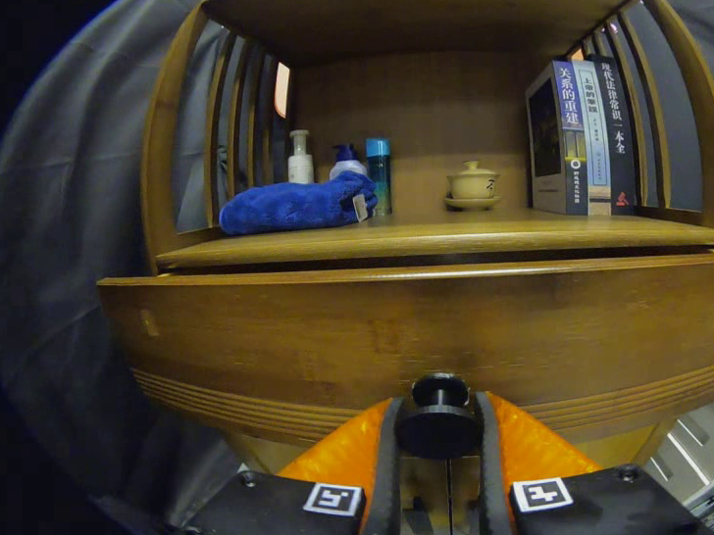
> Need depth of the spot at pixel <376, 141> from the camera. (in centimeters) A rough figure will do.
50
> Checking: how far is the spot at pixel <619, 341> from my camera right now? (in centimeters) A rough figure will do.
13
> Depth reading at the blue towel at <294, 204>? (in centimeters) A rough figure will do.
36
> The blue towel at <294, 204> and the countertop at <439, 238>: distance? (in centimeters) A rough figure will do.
20
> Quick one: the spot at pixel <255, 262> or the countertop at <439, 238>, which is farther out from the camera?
spot at pixel <255, 262>
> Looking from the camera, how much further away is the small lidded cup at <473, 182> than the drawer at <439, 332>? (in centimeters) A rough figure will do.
29
